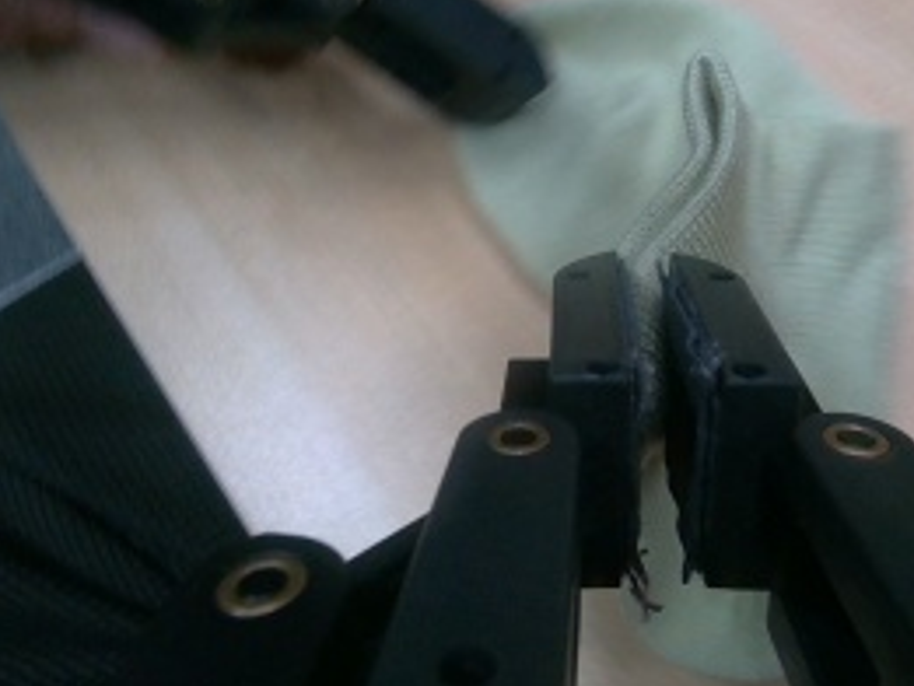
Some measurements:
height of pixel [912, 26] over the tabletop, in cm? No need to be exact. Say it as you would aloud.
zero centimetres

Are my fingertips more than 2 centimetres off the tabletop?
yes

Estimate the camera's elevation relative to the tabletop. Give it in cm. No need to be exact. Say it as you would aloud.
fifteen centimetres

